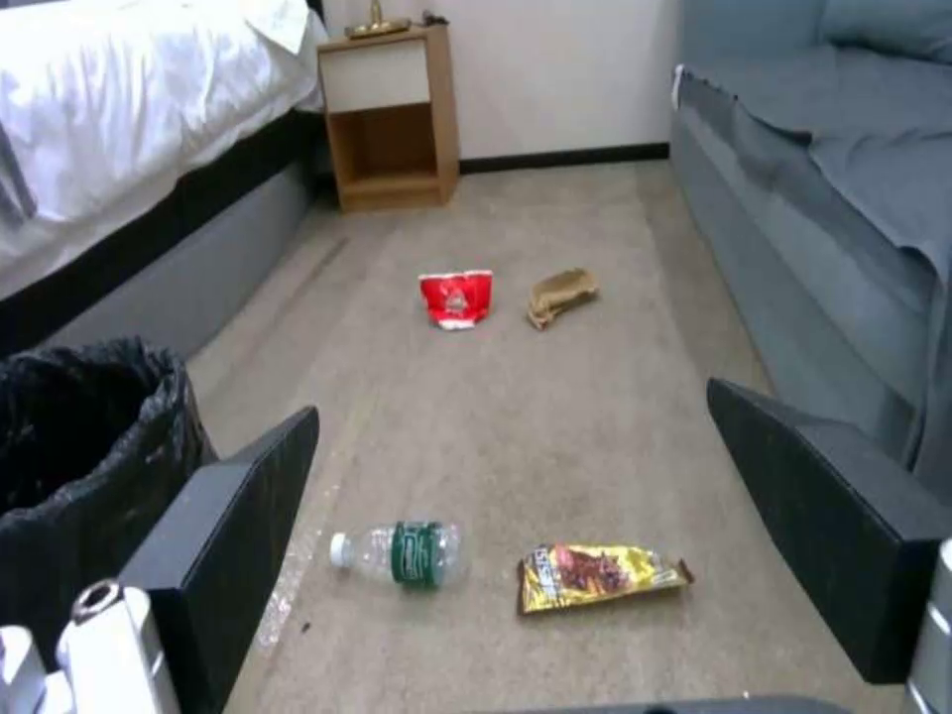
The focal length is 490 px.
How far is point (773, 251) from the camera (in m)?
0.791
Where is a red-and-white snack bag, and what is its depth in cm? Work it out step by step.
Location: (457, 298)
Edges: (426, 303), (490, 297)
Apparent span = √((490 - 426)² + (303 - 297)²) = 64 px
True span ≈ 14.6 cm
Depth = focal length · true span / apparent span = 490 · 14.6 / 64 = 111.8 cm
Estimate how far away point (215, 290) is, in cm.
121.6
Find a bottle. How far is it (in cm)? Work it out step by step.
Location: (417, 553)
Edges: (330, 554), (461, 554)
Apparent span = 461 - 330 = 131 px
True span ≈ 17.5 cm
Depth = focal length · true span / apparent span = 490 · 17.5 / 131 = 65.5 cm
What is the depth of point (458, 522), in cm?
70.2
